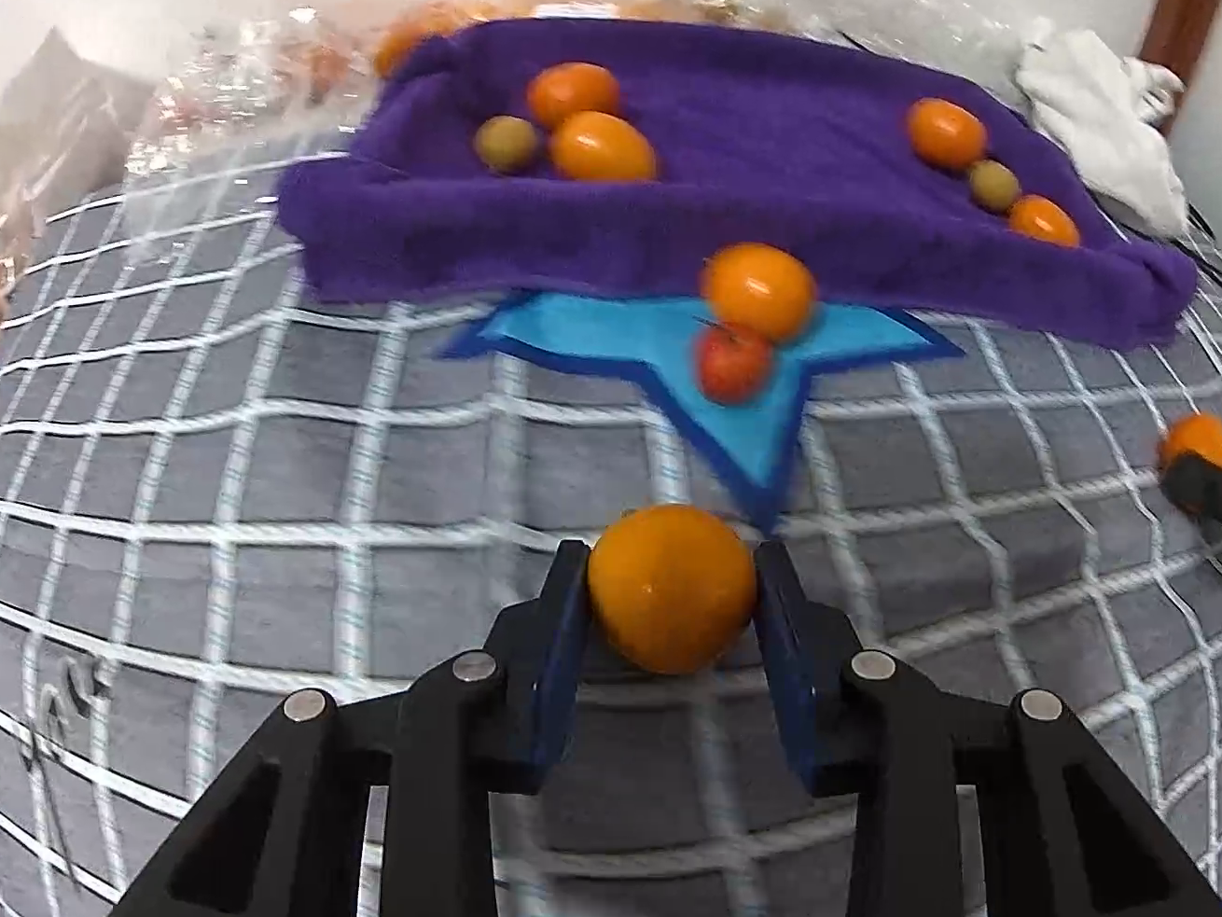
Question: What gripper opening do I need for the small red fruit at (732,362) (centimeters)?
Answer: Approximately 2.1 cm.

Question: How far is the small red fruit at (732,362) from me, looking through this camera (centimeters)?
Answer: Approximately 15.4 cm.

